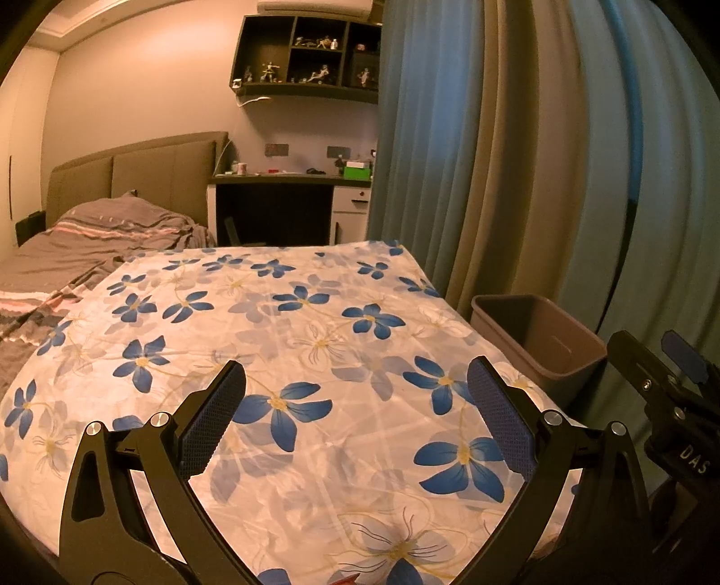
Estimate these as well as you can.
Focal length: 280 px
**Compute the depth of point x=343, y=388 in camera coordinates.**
30.4 cm.

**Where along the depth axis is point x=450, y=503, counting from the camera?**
It's about 17.3 cm away.

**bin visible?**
yes

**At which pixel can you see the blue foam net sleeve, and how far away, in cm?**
I can't spot any blue foam net sleeve.

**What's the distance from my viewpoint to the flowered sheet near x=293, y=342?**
That's 37.2 cm.

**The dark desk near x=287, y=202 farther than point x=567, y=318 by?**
Close to 114.6 cm.

